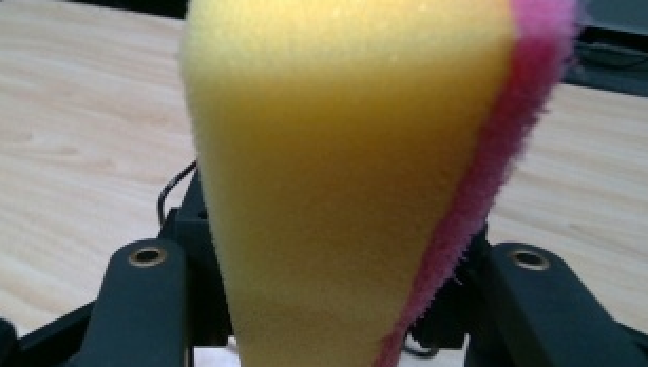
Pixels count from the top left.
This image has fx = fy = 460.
Query: I need to know which of pixel (570, 171) and pixel (55, 91) is farther from the camera.
Result: pixel (55, 91)
Query: What's the range from the camera to pixel (161, 117) (inches)? Number only.
Result: 14.5
Query: Report the point-to-point distance between pixel (518, 224) and pixel (570, 171). Use inches. Number only.
Result: 2.7
Query: What's the depth of pixel (518, 224) in this frame (inches)? Number only.
Result: 11.4
Query: Compute the norm of the vector from pixel (644, 43) to pixel (636, 60). Use inches. Number only.
Result: 2.5
Query: Depth estimate for pixel (644, 43), please. Use inches. Number only.
Result: 64.9
Query: distance camera pixel (636, 60)
Use inches. Number only.
Result: 66.5
Query: What distance is pixel (545, 292) from the camera at (inches)? Number only.
Result: 2.8
